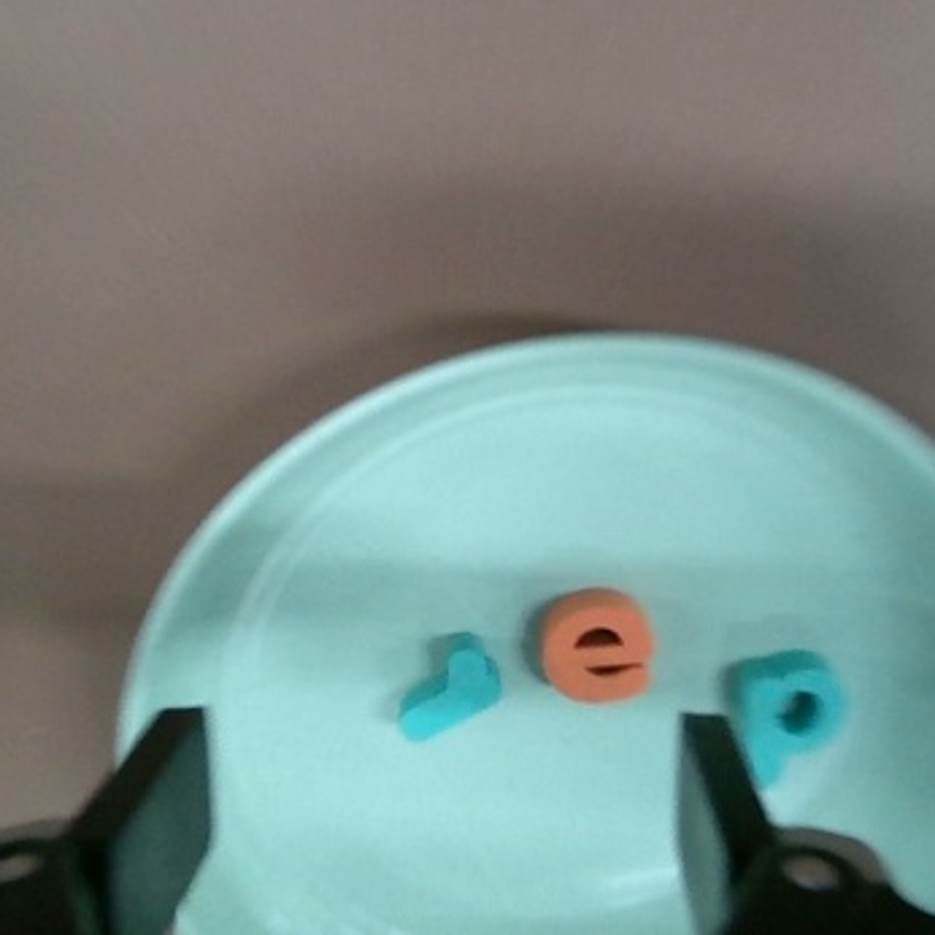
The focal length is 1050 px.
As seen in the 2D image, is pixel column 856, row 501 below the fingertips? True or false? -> false
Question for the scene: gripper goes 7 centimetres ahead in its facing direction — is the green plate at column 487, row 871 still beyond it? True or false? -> true
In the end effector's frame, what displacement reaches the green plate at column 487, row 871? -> 0.4 centimetres right, then 7.5 centimetres down, then 9.0 centimetres forward
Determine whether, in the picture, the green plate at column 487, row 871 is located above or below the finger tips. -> below
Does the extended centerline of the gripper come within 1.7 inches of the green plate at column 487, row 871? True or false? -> false
